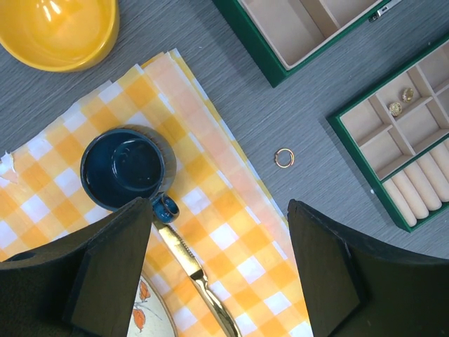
The dark blue cup: how far in front of the fingers, along the direction the hand points in m? Answer in JSON.
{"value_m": 0.119}
how far is the hand from the yellow bowl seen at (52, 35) at the finger tips
In m, please. Answer in JSON.
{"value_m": 0.260}
Looking down the gripper's axis, how far ahead of the tips is the knife in m? Answer in JSON.
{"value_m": 0.051}
In the photo, does the dark blue cup appear to the left of the hand? Answer in JSON.
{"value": true}
Compared with the jaws, is the knife on the left or the right? Answer in JSON.
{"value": "left"}
